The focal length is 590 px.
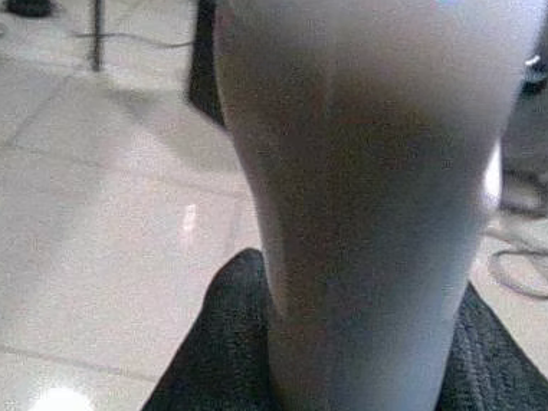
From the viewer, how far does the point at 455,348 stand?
0.067 meters

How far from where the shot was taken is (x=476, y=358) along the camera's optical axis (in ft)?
0.213

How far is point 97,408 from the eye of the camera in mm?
795

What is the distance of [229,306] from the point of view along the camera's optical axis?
0.070 metres

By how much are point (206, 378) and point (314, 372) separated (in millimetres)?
12

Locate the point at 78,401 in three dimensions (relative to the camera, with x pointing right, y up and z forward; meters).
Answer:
(-0.271, -0.273, 0.799)

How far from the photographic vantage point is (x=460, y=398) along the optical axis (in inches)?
2.44

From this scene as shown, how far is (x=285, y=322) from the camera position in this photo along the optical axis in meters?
0.059

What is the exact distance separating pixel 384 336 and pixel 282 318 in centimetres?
1.1

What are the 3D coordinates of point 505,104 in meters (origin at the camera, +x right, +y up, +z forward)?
(0.027, 0.012, 0.067)

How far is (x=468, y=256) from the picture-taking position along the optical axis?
2.21 inches

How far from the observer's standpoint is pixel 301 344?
58 mm

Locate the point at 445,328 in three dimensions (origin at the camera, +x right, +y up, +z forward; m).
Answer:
(0.017, -0.012, 0.056)

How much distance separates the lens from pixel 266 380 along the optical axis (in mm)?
63
